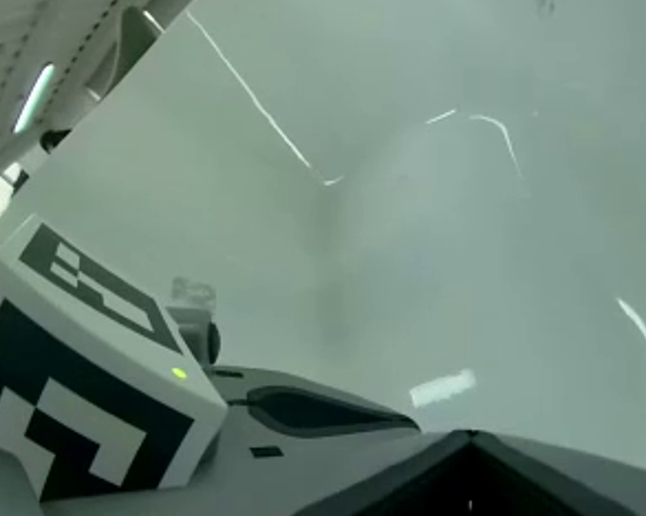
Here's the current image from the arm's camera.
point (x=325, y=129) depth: 0.741 meters
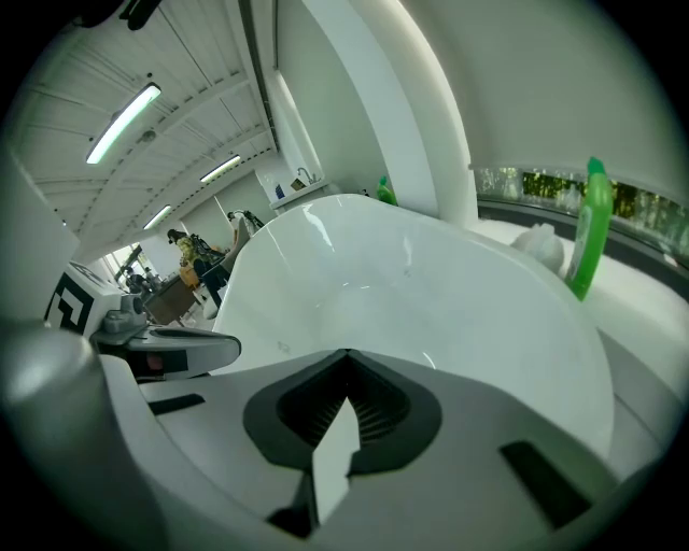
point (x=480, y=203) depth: 0.481 meters
